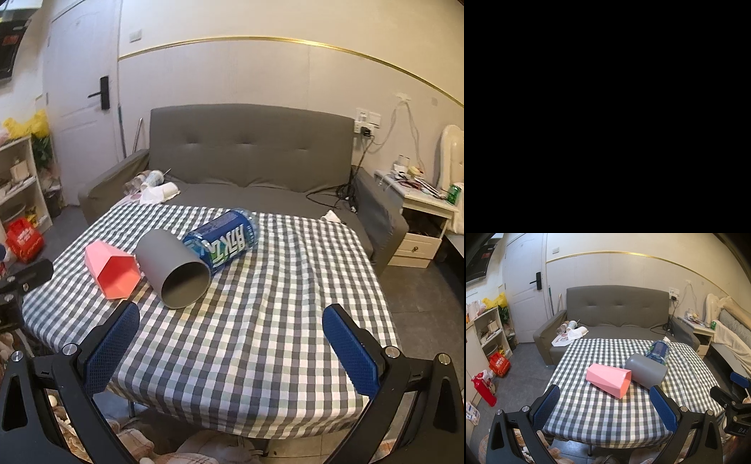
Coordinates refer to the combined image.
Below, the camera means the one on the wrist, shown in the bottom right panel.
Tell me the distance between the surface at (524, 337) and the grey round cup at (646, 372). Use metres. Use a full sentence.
The distance from the surface at (524, 337) to the grey round cup at (646, 372) is 1.934 m.

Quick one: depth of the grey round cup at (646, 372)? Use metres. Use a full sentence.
The grey round cup at (646, 372) lies at roughly 0.235 m from the camera.

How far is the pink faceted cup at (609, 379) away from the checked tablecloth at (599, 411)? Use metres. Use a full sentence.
In the real scene, the pink faceted cup at (609, 379) and the checked tablecloth at (599, 411) are separated by 0.073 m, point to point.

